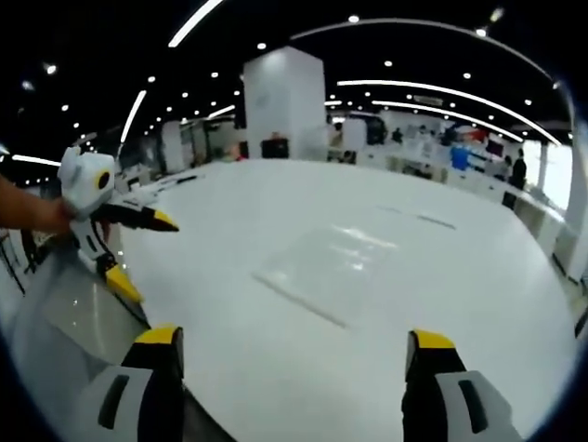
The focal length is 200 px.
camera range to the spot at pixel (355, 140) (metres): 2.3
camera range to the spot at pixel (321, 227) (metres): 0.4
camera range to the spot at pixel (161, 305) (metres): 0.2
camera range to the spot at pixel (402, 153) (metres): 2.1
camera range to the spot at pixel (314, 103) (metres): 2.7
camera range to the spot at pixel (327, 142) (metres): 2.6
